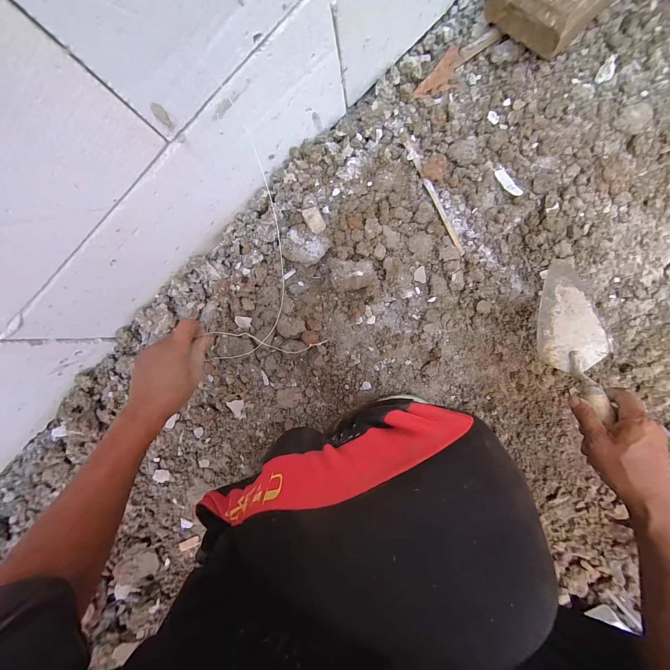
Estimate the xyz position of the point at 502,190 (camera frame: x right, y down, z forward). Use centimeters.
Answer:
(30.0, -25.8, 52.1)

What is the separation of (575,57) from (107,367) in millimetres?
985

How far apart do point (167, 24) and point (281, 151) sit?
21.9 cm

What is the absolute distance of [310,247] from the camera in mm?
524

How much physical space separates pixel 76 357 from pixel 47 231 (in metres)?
0.27

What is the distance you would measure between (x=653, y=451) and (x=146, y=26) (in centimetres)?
64.3

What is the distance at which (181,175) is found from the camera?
14.85 inches

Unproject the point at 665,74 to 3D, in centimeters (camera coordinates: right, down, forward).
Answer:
(53.0, -41.8, 46.7)

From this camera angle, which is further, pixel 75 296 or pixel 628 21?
pixel 628 21

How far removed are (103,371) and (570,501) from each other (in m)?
0.96

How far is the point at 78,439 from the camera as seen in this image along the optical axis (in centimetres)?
51.8

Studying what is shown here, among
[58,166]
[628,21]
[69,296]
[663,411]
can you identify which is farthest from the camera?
[663,411]

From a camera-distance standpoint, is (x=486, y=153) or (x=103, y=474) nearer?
(x=103, y=474)

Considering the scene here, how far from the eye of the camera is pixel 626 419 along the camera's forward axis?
0.35m

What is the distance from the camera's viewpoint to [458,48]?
1.557 feet

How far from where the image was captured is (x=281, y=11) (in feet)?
1.00

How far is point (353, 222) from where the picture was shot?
0.53 meters

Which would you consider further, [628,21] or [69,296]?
[628,21]

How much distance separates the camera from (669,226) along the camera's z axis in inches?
18.92

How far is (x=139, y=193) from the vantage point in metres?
0.36

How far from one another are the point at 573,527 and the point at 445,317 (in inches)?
22.74

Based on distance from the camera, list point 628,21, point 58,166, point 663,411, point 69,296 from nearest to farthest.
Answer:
1. point 58,166
2. point 69,296
3. point 628,21
4. point 663,411

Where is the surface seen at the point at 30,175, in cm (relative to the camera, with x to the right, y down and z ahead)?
(-28.4, -14.9, 27.2)
